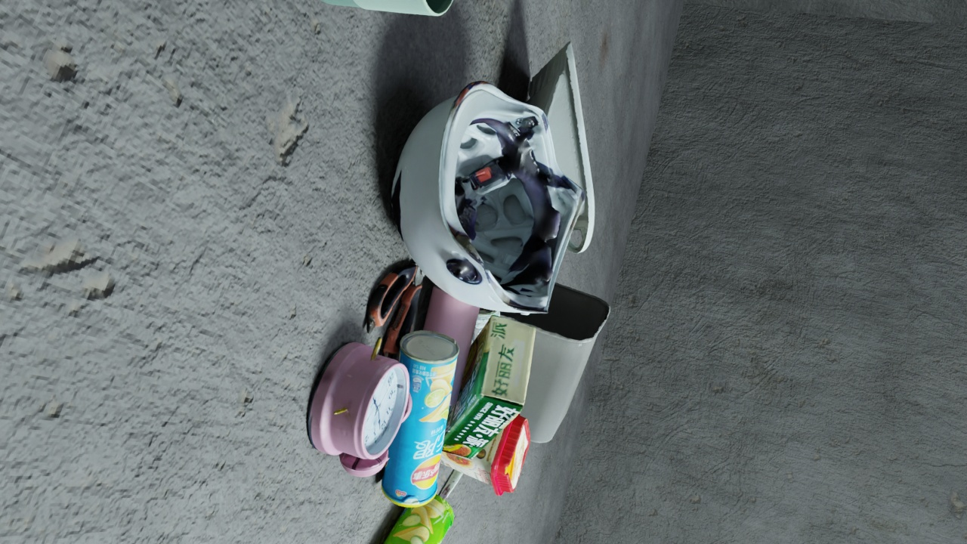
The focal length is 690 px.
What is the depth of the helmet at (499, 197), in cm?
76.7
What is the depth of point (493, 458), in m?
1.02
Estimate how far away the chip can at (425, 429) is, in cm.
83.5
